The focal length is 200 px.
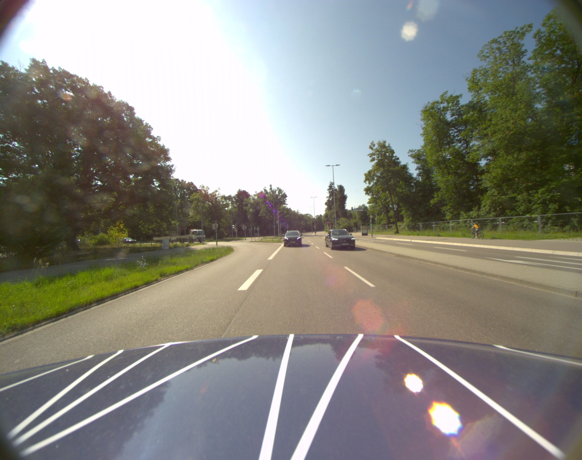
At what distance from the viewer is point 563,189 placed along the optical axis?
1902 cm

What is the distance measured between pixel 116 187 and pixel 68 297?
27.3 m

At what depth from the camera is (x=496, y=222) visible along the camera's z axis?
968 inches

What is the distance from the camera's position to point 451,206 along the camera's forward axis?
3091 cm

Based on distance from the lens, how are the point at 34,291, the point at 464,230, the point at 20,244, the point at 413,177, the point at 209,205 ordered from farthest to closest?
the point at 209,205 > the point at 413,177 > the point at 464,230 > the point at 20,244 > the point at 34,291

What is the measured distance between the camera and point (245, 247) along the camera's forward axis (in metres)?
24.4

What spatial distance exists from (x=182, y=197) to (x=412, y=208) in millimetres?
66097

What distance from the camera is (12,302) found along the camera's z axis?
5.03 m

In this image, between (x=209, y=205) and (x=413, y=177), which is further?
(x=209, y=205)

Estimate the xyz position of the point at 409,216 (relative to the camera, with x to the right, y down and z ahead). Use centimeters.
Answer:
(2609, -344, 4548)

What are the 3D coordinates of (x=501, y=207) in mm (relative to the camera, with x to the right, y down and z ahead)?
(24497, -2880, 23949)

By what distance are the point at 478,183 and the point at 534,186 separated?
7.77 metres

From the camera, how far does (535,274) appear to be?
20.4 ft

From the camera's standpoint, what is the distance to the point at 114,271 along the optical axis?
8.15 metres

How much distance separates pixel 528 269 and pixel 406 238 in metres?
21.9

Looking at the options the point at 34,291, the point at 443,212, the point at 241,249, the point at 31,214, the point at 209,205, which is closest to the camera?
the point at 34,291

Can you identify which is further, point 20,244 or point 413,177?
point 413,177

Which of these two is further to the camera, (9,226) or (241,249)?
(241,249)

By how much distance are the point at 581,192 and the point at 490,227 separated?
23.1 ft

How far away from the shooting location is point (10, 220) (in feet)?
35.0

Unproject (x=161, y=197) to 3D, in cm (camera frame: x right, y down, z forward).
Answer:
(-1709, -455, 2674)

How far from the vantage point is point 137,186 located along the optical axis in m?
26.6

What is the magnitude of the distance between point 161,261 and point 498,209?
35.4 m
